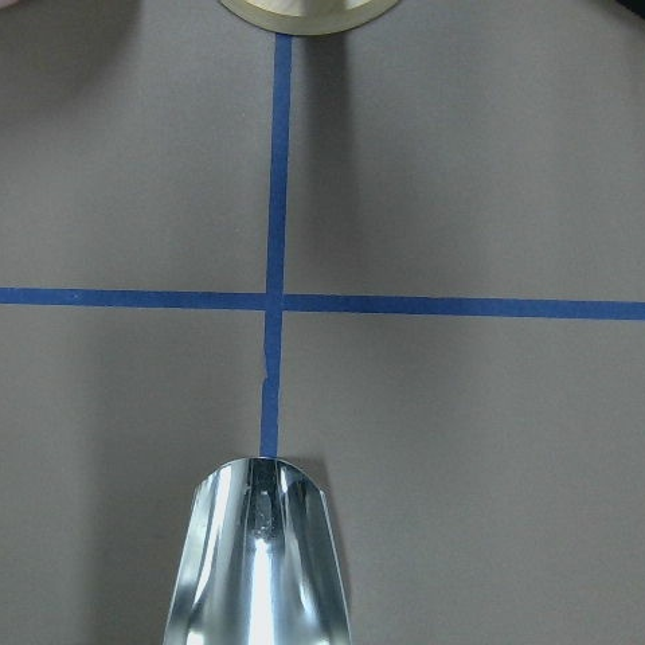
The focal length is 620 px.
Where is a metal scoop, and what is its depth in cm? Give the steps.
Pixel: (258, 578)
Endpoints: (183, 551), (335, 551)
Size in pixels = 335 - 183 = 152 px
True size ≈ 8.3 cm
Distance = focal length · true size / size in pixels = 620 · 8.3 / 152 = 33.9 cm
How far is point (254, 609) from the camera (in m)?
0.33
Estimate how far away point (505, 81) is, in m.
0.35
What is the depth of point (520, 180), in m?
0.35
